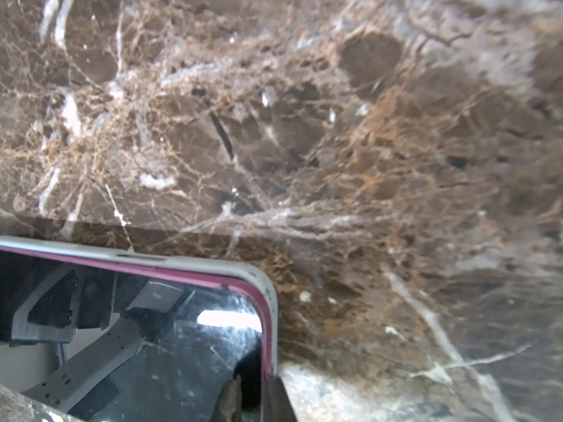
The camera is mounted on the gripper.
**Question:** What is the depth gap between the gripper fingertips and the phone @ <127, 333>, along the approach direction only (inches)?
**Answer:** 0.9 inches

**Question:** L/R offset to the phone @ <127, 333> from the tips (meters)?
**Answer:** 0.048 meters to the left

